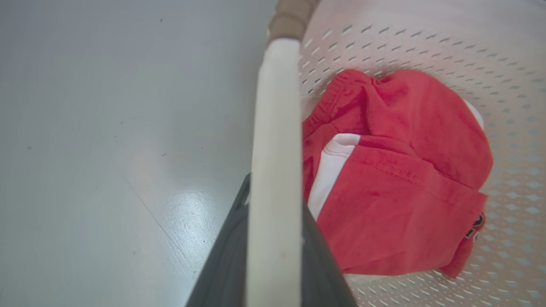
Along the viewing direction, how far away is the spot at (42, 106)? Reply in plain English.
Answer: Measured from the camera, the spot at (42, 106) is 17.6 centimeters away.
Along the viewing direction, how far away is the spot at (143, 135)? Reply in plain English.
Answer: Measured from the camera, the spot at (143, 135) is 19.1 centimeters away.
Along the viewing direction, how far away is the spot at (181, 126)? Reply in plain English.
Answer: Measured from the camera, the spot at (181, 126) is 19.8 centimeters away.
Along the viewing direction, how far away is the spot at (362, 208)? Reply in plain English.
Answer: Measured from the camera, the spot at (362, 208) is 14.1 centimeters away.
